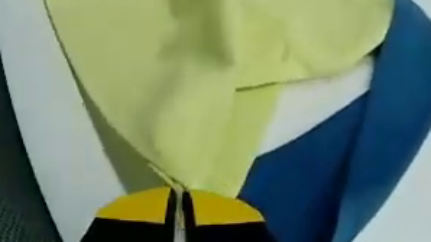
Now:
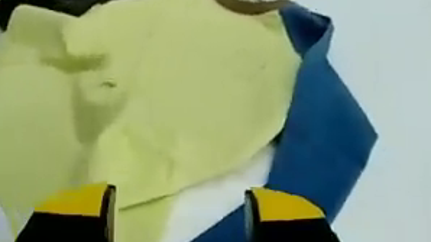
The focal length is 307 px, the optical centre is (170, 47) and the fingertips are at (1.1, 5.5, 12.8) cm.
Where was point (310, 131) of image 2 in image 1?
[404, 52]
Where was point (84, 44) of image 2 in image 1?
out of view
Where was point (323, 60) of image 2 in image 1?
out of view
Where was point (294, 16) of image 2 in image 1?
out of view
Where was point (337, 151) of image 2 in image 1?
[427, 75]
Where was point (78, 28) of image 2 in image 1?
out of view
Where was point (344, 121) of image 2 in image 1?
out of view
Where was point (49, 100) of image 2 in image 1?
out of view
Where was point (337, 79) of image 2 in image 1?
[423, 14]
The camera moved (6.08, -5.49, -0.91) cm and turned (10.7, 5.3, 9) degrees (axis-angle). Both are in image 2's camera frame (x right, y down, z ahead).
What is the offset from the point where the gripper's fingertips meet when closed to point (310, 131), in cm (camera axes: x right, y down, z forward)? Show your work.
In image 1: (404, 52)
Lens distortion: too large to triangulate
Depth ≈ 22.1 cm
Right of the camera ≈ 11.2 cm
Down from the camera ≈ 6.7 cm
From the fingertips = (right, down, depth) - fingertips = (11.2, 6.7, 22.1) - (1.1, 5.5, 12.8) = (10.1, 1.2, 9.3) cm
Is that point where the fingertips would close? no
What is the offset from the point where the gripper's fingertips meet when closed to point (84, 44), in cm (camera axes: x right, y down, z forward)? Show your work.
In image 1: out of view, so can't triangulate
Depth ≈ 32.1 cm
Right of the camera ≈ -9.2 cm
Down from the camera ≈ -0.4 cm
From the fingertips = (right, down, depth) - fingertips = (-9.2, -0.4, 32.1) - (1.1, 5.5, 12.8) = (-10.3, -5.9, 19.3) cm
Is that point where the fingertips would close? no
